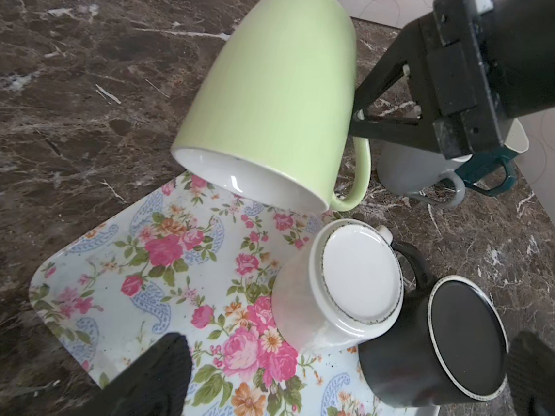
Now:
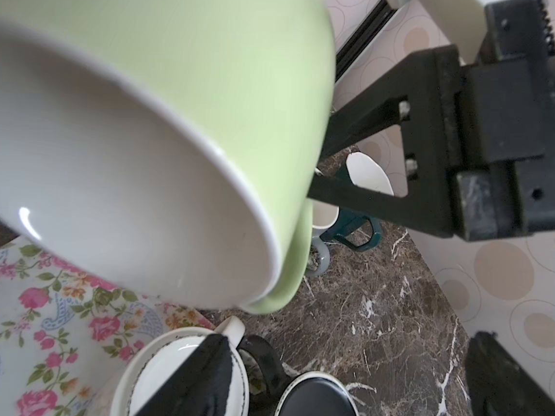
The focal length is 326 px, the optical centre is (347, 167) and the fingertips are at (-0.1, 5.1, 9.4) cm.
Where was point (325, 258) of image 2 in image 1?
[460, 192]
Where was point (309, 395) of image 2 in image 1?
[455, 292]
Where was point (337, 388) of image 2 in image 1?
[478, 292]
